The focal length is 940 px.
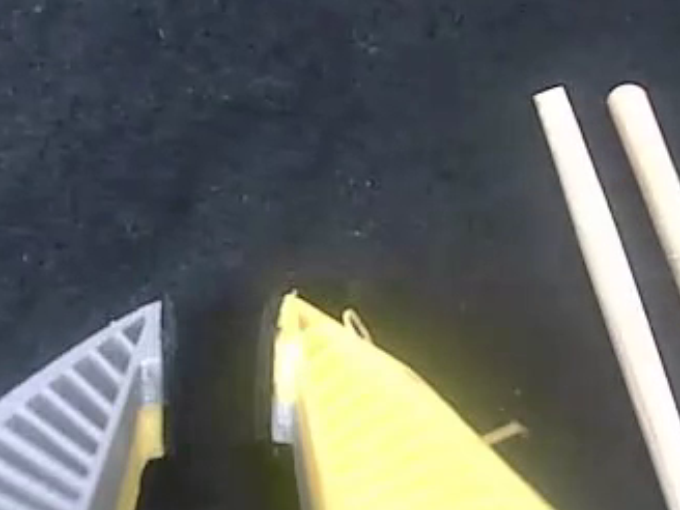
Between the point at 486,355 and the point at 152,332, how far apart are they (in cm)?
5.3

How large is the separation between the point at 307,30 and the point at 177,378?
5.4cm

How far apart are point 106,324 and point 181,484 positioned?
25 millimetres

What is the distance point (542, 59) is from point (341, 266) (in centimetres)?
4.5

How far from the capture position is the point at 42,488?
90 millimetres

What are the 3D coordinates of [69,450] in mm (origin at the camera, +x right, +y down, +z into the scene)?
(-28, 20, 96)

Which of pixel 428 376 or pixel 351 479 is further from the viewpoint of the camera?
pixel 428 376

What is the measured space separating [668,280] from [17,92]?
4.03 inches

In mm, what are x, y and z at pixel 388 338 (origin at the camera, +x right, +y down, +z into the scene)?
(7, 12, 142)

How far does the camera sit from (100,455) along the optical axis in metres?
0.096

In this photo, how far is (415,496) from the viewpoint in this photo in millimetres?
94

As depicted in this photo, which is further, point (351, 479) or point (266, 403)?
point (266, 403)

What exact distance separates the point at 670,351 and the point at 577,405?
18 mm

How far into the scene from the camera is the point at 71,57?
5.11 inches

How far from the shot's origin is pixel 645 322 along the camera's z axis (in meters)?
0.151

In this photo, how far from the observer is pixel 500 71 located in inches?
5.71

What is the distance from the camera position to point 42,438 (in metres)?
0.098

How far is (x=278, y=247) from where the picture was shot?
0.138m

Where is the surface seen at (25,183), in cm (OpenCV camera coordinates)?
(-4.4, -1.0, 12.9)

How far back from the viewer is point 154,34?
13.3cm

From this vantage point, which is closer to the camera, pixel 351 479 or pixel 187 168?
pixel 351 479
